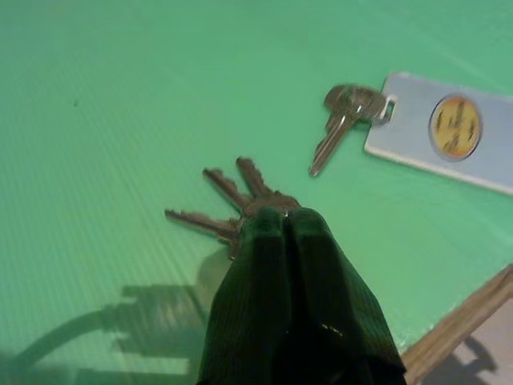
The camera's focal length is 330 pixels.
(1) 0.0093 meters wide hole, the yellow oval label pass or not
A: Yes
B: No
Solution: B
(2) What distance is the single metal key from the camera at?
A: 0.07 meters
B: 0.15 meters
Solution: B
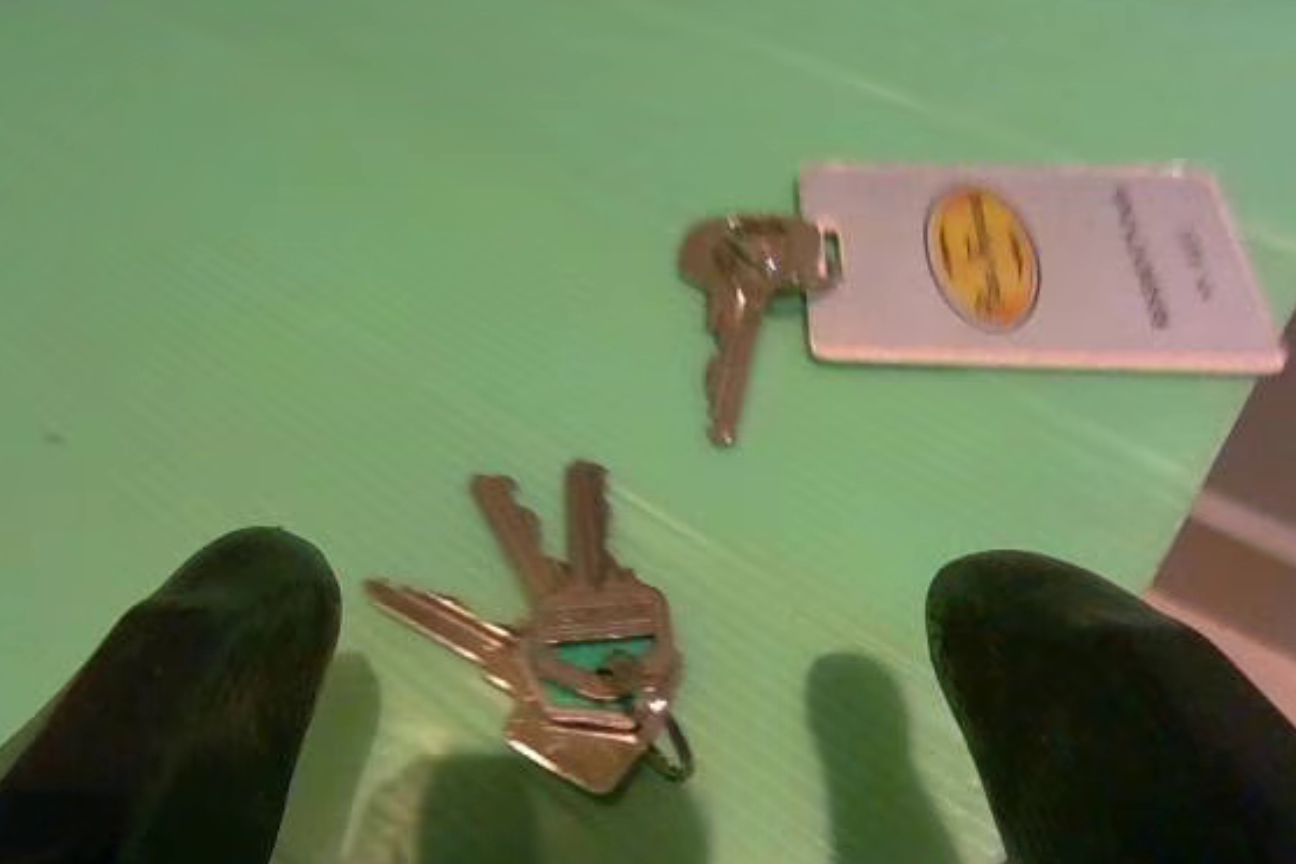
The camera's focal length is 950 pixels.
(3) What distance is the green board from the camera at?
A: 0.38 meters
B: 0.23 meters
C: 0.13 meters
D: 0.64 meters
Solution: B
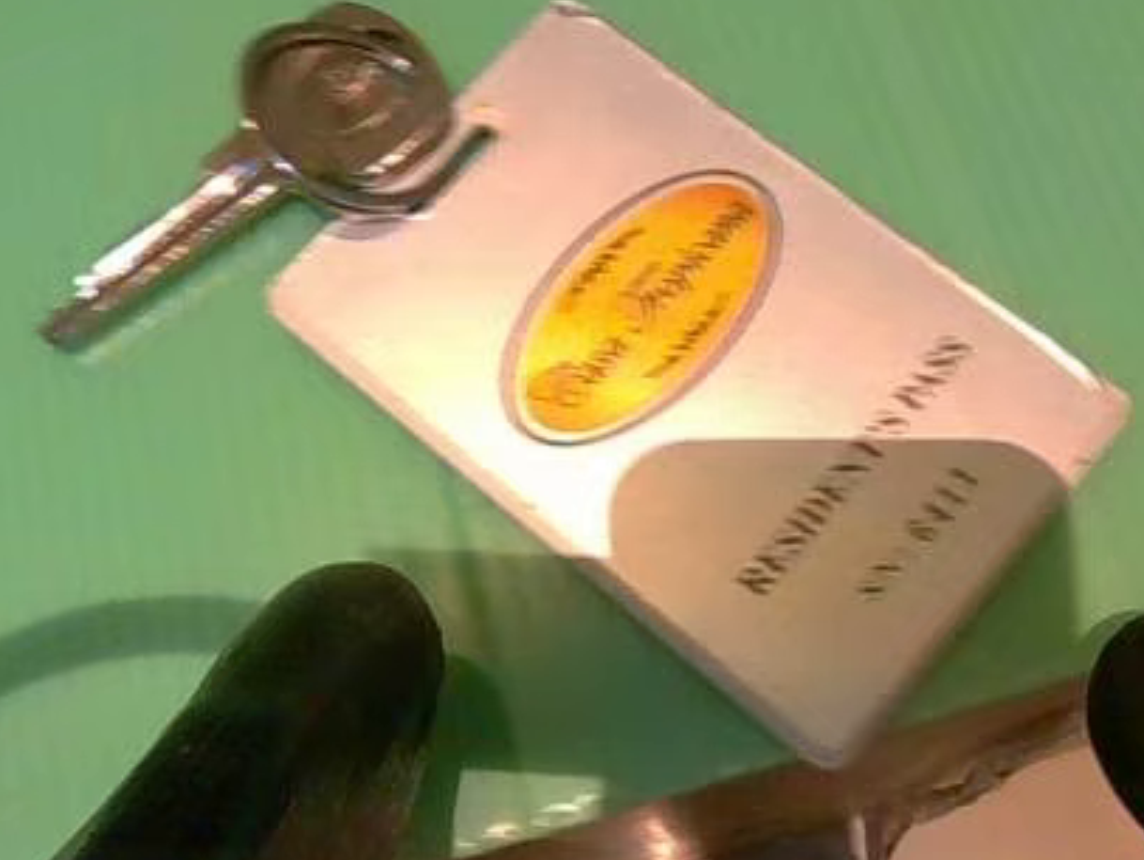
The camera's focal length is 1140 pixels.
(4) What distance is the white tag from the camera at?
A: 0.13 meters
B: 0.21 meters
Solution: A
